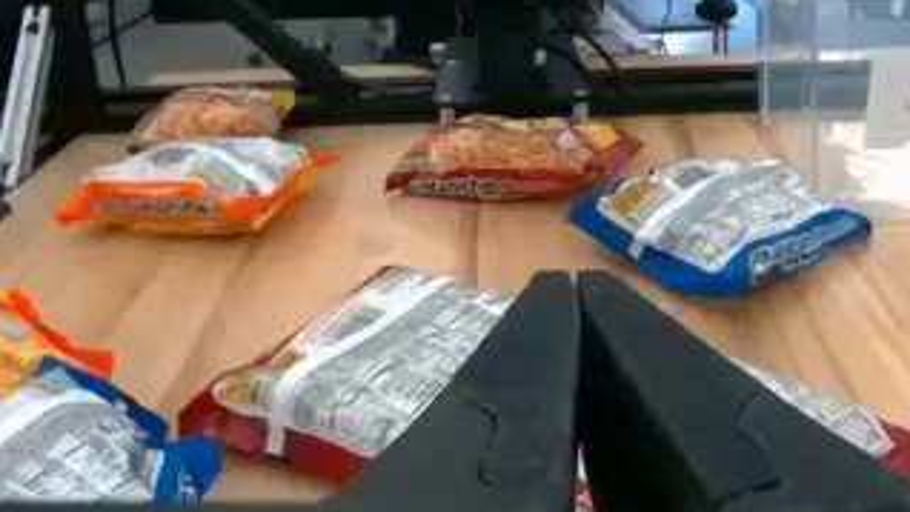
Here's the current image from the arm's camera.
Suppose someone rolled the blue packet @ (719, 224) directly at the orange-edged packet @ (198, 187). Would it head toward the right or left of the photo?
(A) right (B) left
B
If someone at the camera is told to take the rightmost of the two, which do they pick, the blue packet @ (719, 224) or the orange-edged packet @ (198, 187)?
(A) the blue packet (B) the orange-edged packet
A
